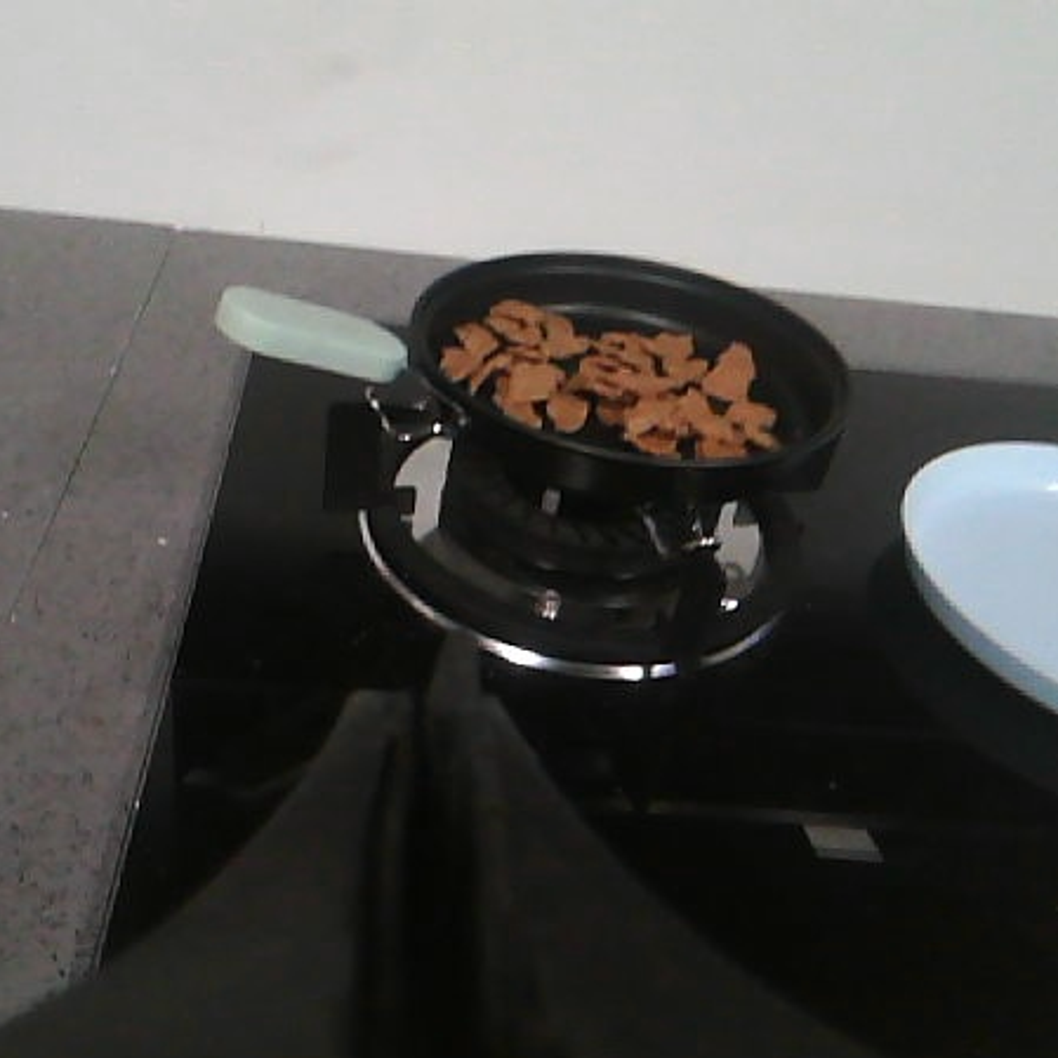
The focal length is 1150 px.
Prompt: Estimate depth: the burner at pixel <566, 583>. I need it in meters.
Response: About 0.420 m from the camera.

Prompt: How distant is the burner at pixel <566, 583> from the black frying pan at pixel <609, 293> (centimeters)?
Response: approx 14.5 cm

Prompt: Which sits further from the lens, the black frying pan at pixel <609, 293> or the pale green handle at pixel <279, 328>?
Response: The black frying pan.

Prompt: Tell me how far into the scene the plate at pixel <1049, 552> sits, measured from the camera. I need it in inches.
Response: I'd say 19.0 in.

